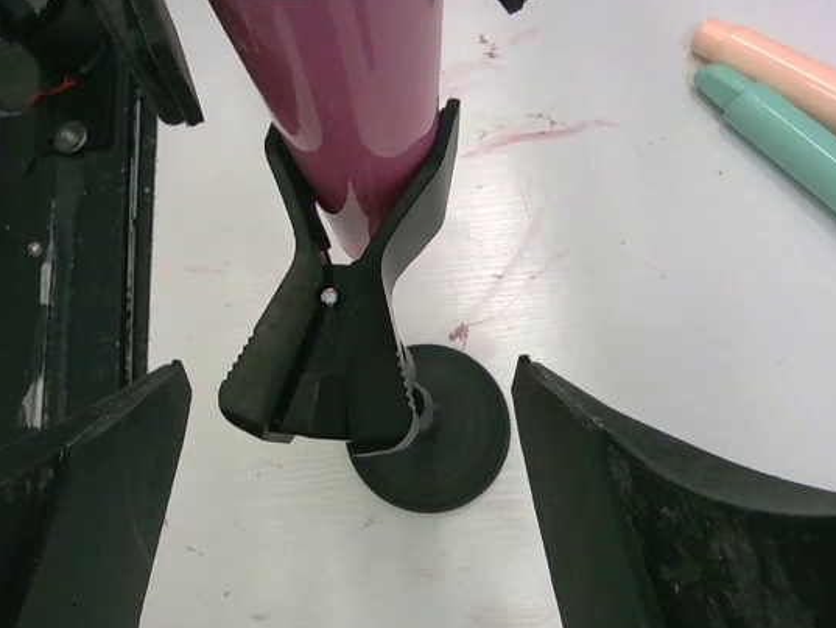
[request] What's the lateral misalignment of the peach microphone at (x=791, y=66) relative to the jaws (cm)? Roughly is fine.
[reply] 29 cm right
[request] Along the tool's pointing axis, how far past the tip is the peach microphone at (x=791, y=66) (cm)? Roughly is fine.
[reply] 30 cm
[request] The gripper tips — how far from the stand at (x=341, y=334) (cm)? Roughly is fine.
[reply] 2 cm
